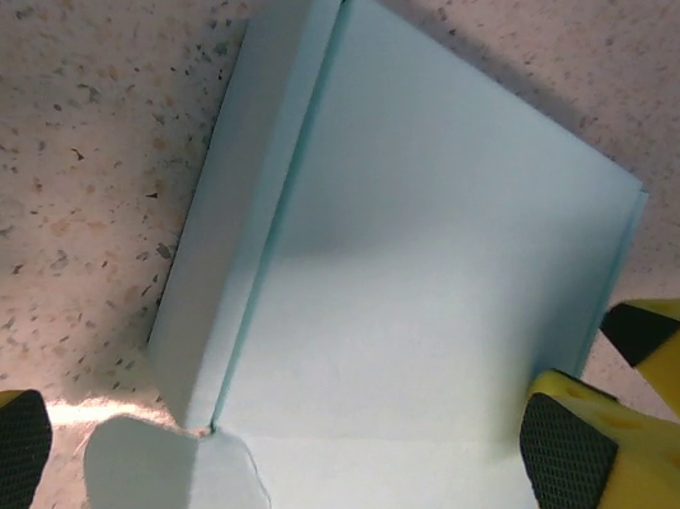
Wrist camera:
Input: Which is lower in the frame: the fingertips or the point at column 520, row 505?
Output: the point at column 520, row 505
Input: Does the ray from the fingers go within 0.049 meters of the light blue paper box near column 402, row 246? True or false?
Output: true
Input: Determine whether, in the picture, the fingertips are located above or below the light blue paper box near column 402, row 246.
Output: below
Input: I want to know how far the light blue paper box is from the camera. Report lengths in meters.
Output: 0.127 meters
